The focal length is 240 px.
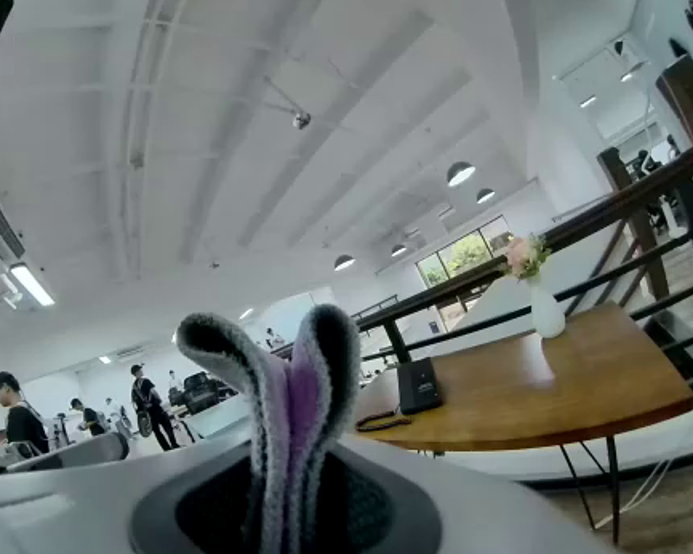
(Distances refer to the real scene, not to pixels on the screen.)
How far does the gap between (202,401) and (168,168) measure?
3659mm

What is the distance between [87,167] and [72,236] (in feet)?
5.043

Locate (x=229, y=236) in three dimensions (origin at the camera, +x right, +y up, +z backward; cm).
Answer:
(-273.0, 104.4, -537.8)

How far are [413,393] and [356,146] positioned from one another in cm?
500.3

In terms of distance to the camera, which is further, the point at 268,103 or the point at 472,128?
the point at 472,128

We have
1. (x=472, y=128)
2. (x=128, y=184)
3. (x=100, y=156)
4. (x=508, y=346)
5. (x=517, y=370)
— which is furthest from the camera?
(x=472, y=128)

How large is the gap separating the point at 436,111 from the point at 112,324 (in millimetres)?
8359

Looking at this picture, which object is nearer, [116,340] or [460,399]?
[460,399]

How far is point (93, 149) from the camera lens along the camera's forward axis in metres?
1.882

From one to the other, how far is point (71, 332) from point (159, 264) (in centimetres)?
283.7

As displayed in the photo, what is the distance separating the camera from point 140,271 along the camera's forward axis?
4.326m

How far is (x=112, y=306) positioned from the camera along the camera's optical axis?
4075 mm

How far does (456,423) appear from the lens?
61.0 centimetres

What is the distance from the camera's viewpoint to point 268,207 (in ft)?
17.094

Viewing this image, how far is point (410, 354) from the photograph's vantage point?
1539mm

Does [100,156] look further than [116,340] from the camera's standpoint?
No

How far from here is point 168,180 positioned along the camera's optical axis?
3.148 metres

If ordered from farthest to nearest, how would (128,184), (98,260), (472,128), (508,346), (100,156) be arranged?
(472,128) > (98,260) > (128,184) > (100,156) > (508,346)

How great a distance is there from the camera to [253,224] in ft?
18.089

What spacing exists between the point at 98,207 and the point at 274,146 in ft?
10.023

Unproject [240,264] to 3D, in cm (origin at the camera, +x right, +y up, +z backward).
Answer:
(-277.7, 37.7, -609.0)

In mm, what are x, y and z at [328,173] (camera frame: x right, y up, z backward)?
(-326, 2248, -5221)

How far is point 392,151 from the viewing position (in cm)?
513.7
